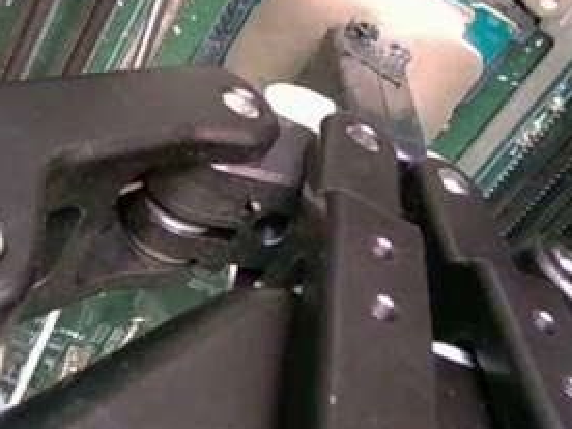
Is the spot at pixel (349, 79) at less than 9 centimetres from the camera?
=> no
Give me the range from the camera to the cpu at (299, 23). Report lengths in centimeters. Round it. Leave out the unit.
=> 15
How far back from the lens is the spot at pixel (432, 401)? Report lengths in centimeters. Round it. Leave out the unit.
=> 7
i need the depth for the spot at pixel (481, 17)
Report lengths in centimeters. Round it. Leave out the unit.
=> 15
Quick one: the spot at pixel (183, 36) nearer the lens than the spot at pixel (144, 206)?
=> no
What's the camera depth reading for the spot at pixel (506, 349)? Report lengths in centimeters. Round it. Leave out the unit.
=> 9
